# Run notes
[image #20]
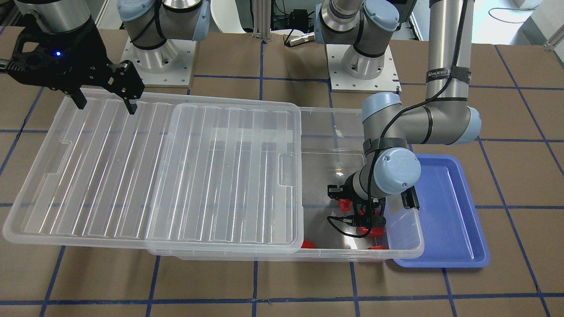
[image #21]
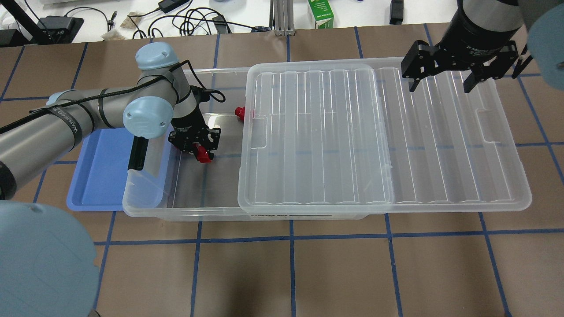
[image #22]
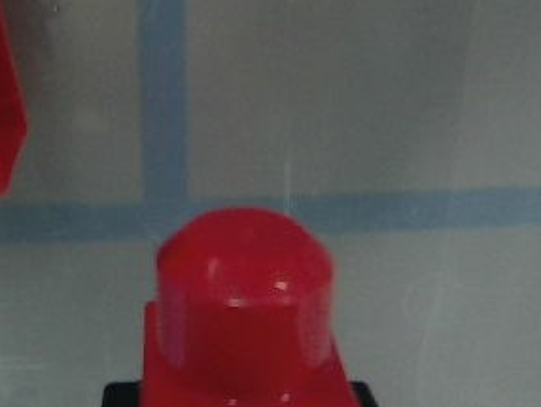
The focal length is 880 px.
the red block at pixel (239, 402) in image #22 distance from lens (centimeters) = 13.0
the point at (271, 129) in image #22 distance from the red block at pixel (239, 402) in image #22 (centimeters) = 7.2
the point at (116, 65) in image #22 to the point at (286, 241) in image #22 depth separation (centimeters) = 4.1
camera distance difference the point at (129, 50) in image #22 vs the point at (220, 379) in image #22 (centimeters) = 4.5
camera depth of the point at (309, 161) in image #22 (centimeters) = 19.2
